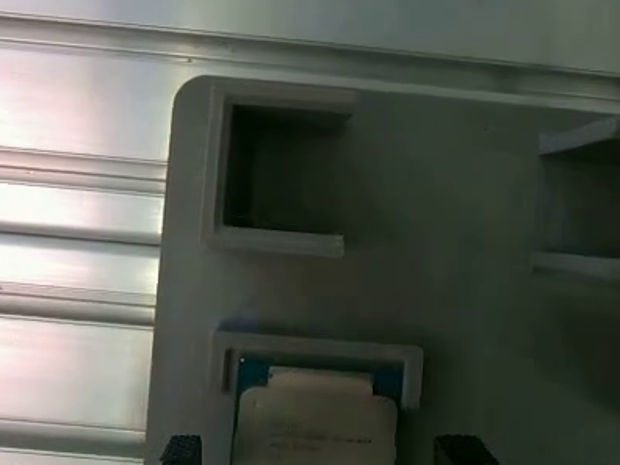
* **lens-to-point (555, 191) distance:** 18 cm
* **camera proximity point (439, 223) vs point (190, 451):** Point (190, 451)
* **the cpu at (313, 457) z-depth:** 17 cm
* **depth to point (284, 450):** 16 cm
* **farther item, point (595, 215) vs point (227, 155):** Point (595, 215)
